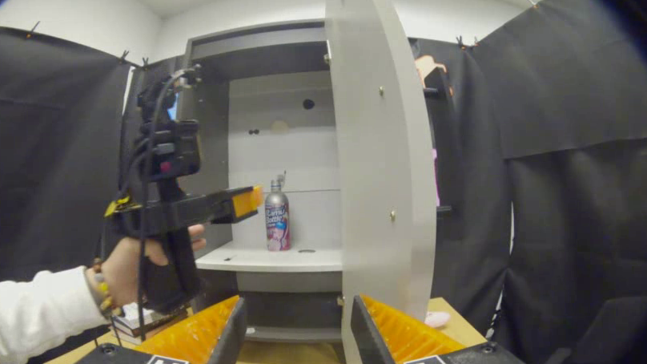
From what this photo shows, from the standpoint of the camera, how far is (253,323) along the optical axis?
53.2cm

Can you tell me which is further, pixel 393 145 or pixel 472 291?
pixel 472 291

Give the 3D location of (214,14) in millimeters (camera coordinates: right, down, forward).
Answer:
(-748, -1433, 1394)

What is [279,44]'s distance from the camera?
1.747 feet

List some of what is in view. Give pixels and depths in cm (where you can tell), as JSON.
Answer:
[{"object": "cabinet door", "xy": [380, 170], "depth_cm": 19.4}, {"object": "white sleeve", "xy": [15, 306]}, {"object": "bottle", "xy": [277, 216], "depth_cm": 67.8}]

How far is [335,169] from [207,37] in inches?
22.69

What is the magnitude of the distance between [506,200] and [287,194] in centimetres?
97.9

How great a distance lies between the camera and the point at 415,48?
109.4cm

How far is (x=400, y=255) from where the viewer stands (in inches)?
5.61

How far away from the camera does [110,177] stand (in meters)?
0.898

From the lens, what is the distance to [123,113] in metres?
1.001

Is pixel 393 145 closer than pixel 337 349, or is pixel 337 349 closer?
pixel 393 145

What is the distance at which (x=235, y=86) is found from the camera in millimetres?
819

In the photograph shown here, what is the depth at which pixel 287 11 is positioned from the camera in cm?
135.8

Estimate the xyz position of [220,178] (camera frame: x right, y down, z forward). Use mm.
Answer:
(-308, -15, 735)

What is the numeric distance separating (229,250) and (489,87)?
1.355 meters

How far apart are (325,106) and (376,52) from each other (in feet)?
2.170

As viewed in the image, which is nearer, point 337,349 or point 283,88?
point 337,349
